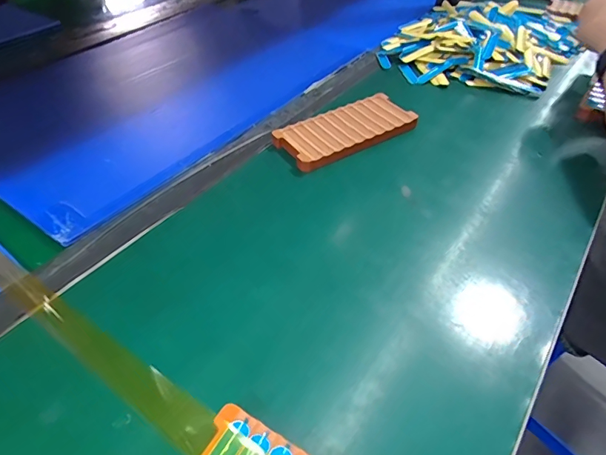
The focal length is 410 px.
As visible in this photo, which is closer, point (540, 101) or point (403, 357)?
point (403, 357)

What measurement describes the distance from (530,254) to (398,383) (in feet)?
0.62

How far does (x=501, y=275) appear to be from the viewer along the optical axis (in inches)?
14.56

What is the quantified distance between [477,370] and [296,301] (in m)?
0.15

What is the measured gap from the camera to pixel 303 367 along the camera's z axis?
0.32 meters

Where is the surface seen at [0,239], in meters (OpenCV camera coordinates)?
(-0.298, 0.012, 0.406)

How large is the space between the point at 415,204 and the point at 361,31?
48.8 centimetres

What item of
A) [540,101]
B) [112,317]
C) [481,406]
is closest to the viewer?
[481,406]

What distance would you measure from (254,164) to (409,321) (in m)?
0.26

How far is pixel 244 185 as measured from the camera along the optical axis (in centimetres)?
45.6

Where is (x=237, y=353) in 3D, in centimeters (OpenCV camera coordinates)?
(-5.2, 10.0, 32.8)

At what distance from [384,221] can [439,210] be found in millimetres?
62

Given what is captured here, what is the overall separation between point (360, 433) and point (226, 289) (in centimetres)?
15.7

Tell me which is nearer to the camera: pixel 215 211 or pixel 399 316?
pixel 399 316

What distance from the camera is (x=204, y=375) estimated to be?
312mm

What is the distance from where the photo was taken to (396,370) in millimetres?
311

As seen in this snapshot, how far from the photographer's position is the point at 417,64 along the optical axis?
660mm

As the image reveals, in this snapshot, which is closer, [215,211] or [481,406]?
[481,406]

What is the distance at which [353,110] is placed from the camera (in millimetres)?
545

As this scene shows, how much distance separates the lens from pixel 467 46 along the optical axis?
2.093 feet

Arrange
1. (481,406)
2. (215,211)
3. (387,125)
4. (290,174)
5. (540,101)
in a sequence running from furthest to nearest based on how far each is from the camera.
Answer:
1. (540,101)
2. (387,125)
3. (290,174)
4. (215,211)
5. (481,406)

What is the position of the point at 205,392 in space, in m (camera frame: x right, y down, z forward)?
(-0.071, 0.121, 0.303)

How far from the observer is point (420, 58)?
65.6 centimetres
